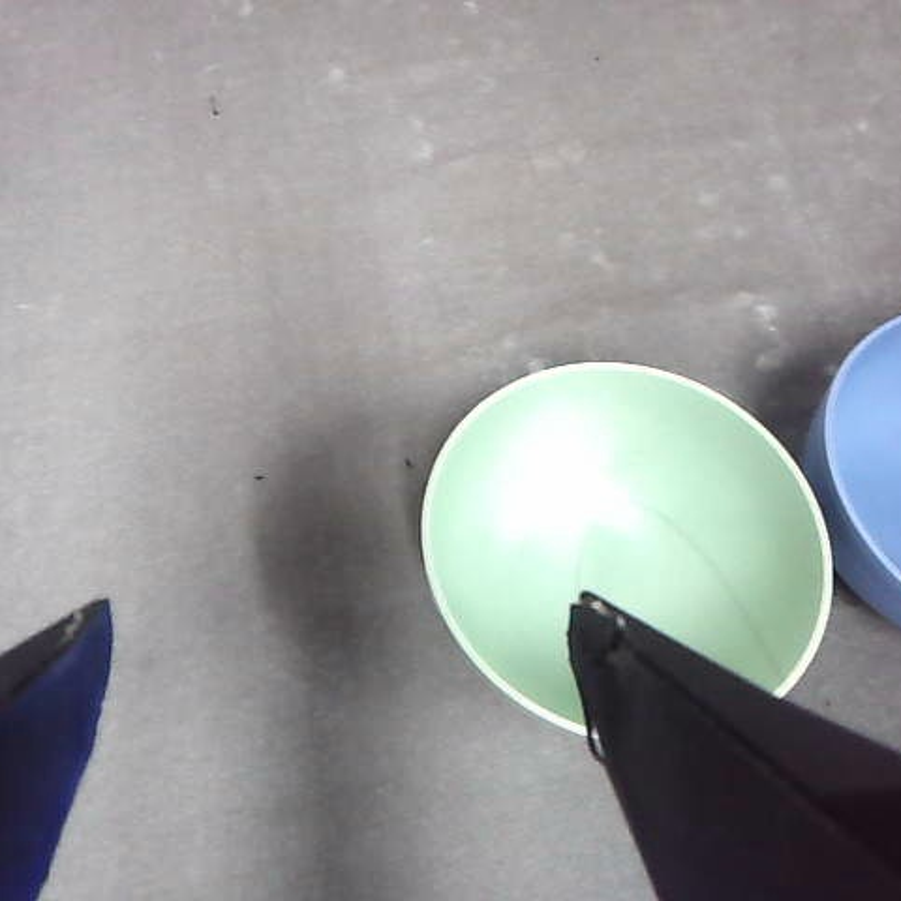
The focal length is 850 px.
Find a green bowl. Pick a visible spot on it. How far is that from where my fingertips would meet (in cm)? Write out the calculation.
Where the fingertips would meet: pixel (342, 623), depth ≈ 13.3 cm
Green bowl: pixel (622, 483), depth ≈ 39.0 cm
Forward = object depth − fingertip depth = 39.0 − 13.3 = 25.7 cm
Right of the fingertips ≈ 12.8 cm
Down from the fingertips ≈ -1.2 cm
Straight-line distance = √(forward² + right² + down²) = √(25.7² + 12.8² + (-1.2)²) = 28.7 cm
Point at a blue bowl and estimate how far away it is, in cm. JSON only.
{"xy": [868, 440], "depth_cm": 39.6}
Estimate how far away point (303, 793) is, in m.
0.357
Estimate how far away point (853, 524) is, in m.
0.316
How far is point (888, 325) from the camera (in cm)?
35.7
